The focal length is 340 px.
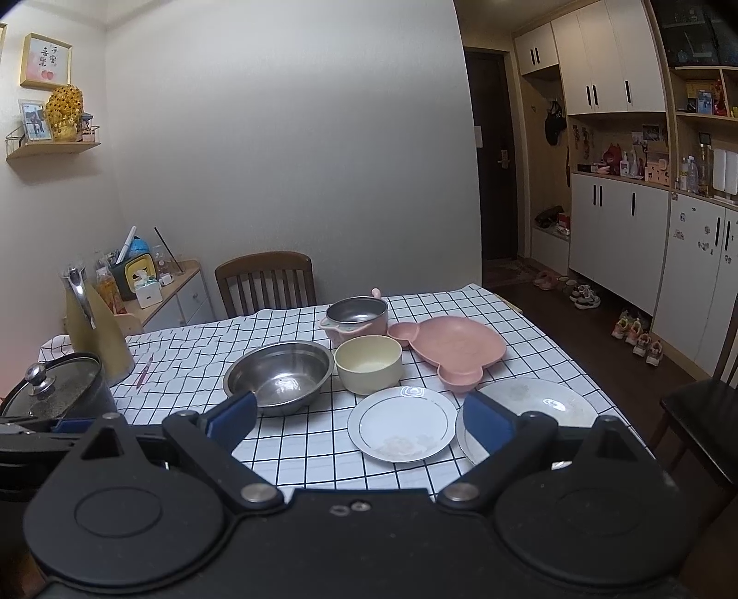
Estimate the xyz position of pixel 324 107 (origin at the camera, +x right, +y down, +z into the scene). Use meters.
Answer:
(-0.156, -0.830, 1.193)

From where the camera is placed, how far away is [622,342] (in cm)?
169.7

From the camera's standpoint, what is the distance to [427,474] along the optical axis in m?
0.381

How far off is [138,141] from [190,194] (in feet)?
1.243

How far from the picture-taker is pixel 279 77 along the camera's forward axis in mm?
1115

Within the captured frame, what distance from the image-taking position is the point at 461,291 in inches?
34.16

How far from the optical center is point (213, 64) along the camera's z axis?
1.044 metres

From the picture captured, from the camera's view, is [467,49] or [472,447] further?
[467,49]

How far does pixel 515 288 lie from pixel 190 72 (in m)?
2.653

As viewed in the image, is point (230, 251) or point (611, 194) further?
point (611, 194)

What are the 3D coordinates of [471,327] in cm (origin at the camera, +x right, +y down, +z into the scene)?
(21.2, 2.7, 65.4)

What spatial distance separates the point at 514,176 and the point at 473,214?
76.73 inches

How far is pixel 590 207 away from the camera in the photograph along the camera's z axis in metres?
2.007

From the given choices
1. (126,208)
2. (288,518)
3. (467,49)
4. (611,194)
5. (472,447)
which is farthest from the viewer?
(467,49)

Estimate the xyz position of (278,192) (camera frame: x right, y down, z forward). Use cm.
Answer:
(-34.9, -49.8, 131.9)

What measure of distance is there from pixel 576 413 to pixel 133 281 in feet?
4.488

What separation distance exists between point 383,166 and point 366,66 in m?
0.449

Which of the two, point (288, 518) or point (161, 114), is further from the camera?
point (161, 114)

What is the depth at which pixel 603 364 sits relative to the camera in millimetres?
1562

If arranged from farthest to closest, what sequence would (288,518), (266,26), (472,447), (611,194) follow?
(611,194)
(266,26)
(472,447)
(288,518)

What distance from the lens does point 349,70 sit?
1136 mm

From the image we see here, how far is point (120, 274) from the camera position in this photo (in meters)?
1.035

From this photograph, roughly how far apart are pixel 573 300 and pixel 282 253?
2.085 m
